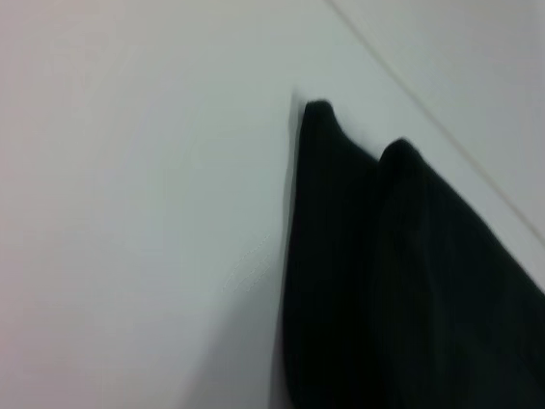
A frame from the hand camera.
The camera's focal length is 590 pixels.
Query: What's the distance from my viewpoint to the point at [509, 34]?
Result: roughly 585 mm
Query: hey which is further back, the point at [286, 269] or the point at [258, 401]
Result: the point at [286, 269]
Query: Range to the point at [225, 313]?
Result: roughly 209 mm
